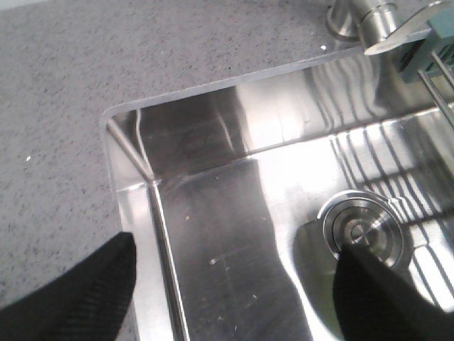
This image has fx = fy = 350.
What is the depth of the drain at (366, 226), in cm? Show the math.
Physical span: about 11.4 cm
Edge pixels: (321, 219), (402, 233)
Apparent span = sqrt((402 - 321)^2 + (233 - 219)^2) = 82 px
Distance = focal length * physical span / apparent span = 350 * 11.4 / 82 = 48.7 cm
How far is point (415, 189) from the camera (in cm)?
52.3
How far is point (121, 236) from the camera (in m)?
0.106
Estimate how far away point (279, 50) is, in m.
0.369
